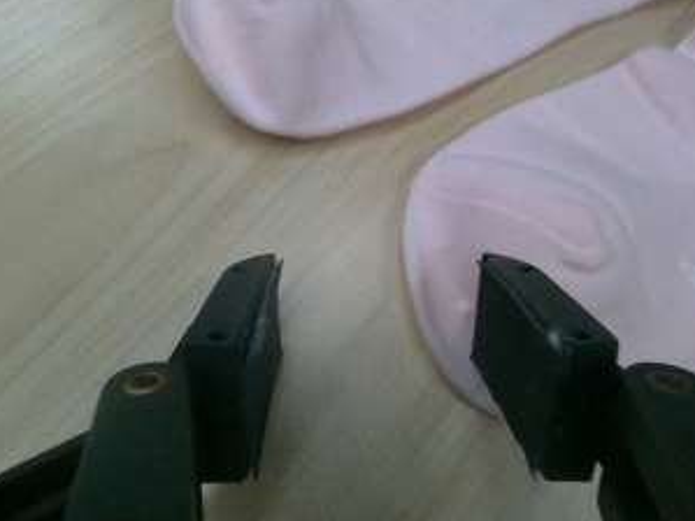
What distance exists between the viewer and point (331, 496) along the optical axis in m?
0.10

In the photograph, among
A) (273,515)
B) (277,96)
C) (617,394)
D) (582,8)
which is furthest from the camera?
(582,8)

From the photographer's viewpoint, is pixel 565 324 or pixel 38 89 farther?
pixel 38 89

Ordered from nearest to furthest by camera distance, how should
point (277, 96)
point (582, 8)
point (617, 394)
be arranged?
point (617, 394) → point (277, 96) → point (582, 8)

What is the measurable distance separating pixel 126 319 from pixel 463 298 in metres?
0.08

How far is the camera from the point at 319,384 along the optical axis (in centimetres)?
11.0

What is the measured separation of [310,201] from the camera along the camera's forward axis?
0.422 feet

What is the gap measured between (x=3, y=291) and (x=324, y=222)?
2.99 inches

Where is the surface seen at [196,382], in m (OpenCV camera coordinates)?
(-0.021, 0.017, 0.069)

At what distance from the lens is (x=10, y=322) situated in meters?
0.11

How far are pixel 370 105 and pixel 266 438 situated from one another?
0.09 metres

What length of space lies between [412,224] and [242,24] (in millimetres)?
70

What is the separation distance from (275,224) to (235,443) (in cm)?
6.4

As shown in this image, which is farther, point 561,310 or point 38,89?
point 38,89

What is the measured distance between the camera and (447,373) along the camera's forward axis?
0.11 meters

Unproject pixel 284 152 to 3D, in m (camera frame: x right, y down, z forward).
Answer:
(-0.017, -0.029, 0.134)

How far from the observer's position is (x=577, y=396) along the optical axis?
0.07 m

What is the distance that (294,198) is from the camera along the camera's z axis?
0.421 feet

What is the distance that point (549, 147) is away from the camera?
13.6 cm

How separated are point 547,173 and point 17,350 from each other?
0.13 m

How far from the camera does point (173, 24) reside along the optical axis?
0.15 meters

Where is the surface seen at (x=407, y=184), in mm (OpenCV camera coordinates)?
(16, -20, 133)
